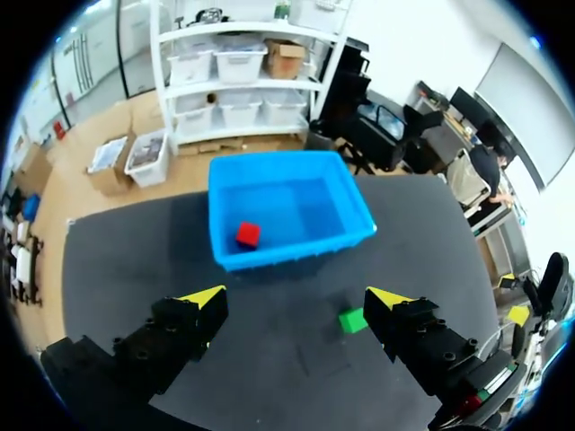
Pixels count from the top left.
**Question:** Range to the red cube at (249, 233) (inches)?
**Answer:** 10.4 inches.

**Question:** Camera distance of the spot at (357, 239) (inches)?
**Answer:** 10.8 inches.

**Question:** Give me the direct distance from the spot at (257, 135) to the red cube at (249, 233). Measure in inches.
**Answer:** 57.3 inches.

**Question:** For this image, determine the depth of the spot at (224, 331). Measure in inches.
**Answer:** 8.5 inches.

**Question:** Estimate depth: the spot at (265, 366). Measure in inches.
**Answer:** 8.0 inches.

**Question:** which of the spot at (201, 166) and the spot at (415, 151) does the camera see from farther away
**Answer:** The spot at (415, 151).

**Question:** hey which is further back, the spot at (257, 135) or the spot at (331, 264)
**Answer:** The spot at (257, 135).

